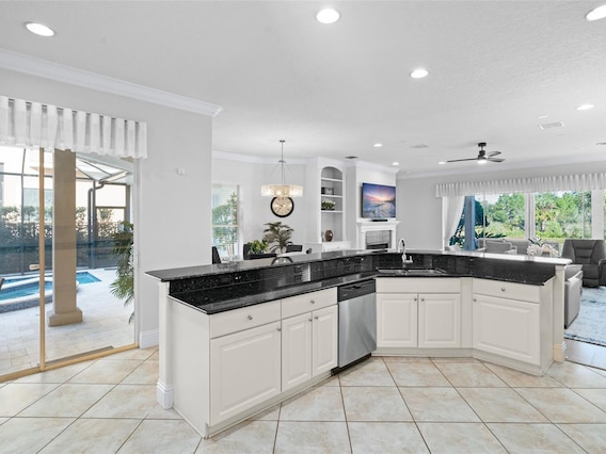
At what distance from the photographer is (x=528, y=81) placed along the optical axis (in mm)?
3325

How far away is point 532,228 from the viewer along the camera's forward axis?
8.40m

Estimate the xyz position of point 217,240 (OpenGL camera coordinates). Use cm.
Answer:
(-178, -28, -721)

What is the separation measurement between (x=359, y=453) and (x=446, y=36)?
9.55 feet

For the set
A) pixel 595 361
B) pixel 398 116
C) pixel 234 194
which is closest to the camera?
pixel 595 361

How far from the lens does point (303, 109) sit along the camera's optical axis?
4258 mm

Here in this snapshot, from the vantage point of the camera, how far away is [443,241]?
9.68 m

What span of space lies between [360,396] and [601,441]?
155 cm

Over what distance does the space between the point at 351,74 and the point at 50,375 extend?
3.89m

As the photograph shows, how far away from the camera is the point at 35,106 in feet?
9.98

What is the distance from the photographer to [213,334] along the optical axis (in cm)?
219

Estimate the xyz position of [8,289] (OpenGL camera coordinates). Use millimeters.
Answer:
(-2665, -564, -3171)

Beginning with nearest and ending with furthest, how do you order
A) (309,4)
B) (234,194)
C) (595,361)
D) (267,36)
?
(309,4), (267,36), (595,361), (234,194)

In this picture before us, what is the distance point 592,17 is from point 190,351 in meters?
3.50

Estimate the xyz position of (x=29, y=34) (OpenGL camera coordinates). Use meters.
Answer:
(-2.04, 1.43, -2.61)

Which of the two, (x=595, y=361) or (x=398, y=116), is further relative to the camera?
(x=398, y=116)

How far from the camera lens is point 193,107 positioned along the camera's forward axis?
13.3 feet

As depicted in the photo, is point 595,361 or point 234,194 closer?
point 595,361

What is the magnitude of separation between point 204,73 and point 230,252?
4.63m

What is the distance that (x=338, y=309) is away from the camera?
3078 mm

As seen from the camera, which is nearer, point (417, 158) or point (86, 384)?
point (86, 384)

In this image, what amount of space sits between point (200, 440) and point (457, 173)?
9052mm

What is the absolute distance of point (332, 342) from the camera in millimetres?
3027
